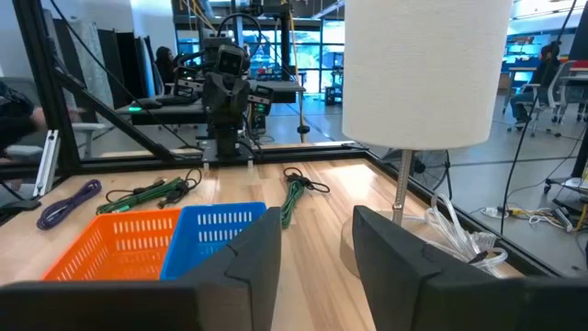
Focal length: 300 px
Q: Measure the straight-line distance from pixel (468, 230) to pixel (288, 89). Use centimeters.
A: 92.4
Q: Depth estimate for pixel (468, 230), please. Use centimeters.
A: 45.9
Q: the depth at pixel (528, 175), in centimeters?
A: 305.5
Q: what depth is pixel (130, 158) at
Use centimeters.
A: 75.1
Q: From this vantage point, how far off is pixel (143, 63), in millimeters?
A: 4889
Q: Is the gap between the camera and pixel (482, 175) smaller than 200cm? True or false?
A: False.
